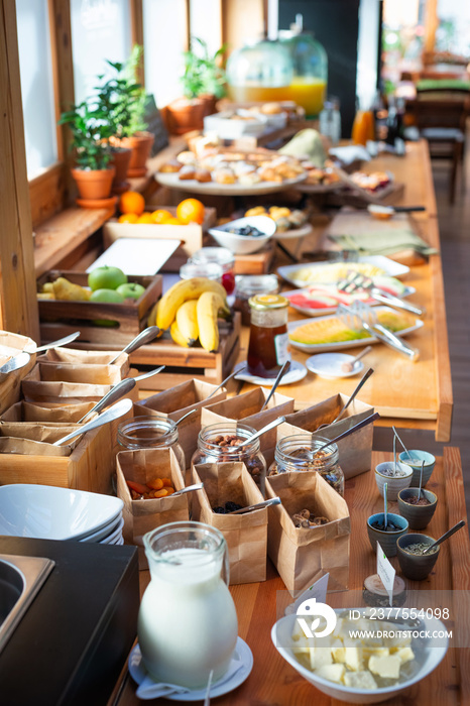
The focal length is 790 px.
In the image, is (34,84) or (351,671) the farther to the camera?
(34,84)

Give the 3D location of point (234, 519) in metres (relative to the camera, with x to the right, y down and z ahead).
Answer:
(0.00, 0.22, 1.06)

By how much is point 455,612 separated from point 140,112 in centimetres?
255

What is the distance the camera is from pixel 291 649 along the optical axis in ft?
3.01

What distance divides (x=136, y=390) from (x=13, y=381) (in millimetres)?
213

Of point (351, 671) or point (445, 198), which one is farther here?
point (445, 198)

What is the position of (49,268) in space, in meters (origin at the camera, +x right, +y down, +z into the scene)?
(-0.47, -0.22, 2.02)

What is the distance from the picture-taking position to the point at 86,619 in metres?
0.83

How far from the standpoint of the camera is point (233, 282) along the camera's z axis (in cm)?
213

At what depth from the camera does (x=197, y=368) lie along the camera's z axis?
5.92ft

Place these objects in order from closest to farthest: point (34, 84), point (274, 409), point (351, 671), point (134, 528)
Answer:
point (351, 671) → point (134, 528) → point (274, 409) → point (34, 84)

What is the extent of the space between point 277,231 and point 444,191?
5.20 metres

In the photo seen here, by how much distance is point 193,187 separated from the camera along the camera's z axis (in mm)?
2633

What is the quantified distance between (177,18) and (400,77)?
640 cm

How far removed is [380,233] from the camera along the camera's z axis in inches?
108

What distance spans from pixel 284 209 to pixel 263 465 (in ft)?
5.42

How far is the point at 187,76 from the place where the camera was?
13.8 feet

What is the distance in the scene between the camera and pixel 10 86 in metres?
1.45

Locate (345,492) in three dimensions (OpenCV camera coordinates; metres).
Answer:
(0.19, 0.24, 1.35)

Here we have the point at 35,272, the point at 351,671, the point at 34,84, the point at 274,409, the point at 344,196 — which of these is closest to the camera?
the point at 351,671

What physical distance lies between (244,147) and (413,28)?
9113 mm

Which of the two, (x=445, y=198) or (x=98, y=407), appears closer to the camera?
(x=98, y=407)

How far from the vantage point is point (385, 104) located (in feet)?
21.2
